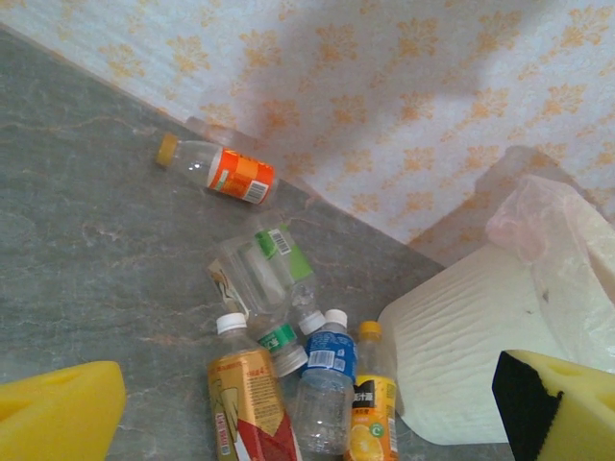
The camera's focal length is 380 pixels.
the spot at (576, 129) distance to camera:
21 inches
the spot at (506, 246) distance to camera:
17 inches
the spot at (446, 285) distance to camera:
19 inches
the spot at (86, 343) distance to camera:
13 inches
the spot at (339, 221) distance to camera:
26 inches
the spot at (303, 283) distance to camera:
18 inches
